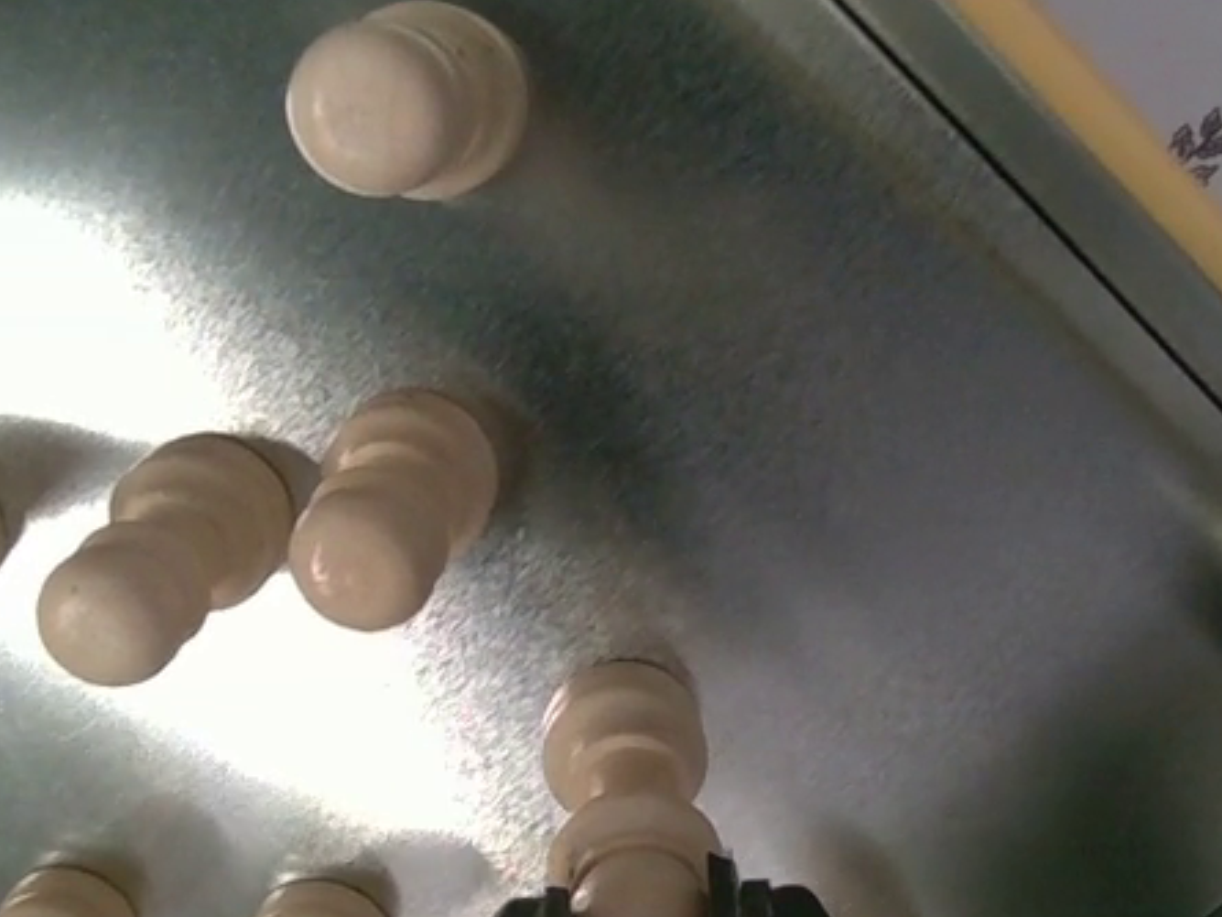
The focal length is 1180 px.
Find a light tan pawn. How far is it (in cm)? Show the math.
Pixel: (635, 838)
Edges: (550, 869), (703, 861)
Apparent size = √((703 − 550)² + (869 − 861)²) = 153 px
Real size ≈ 1.3 cm
Distance from the camera = focal length × real size ÷ apparent size = 1180 × 1.3 ÷ 153 = 10.0 cm
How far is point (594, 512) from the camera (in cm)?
11.7
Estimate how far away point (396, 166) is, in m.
0.078
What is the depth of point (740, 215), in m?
0.107
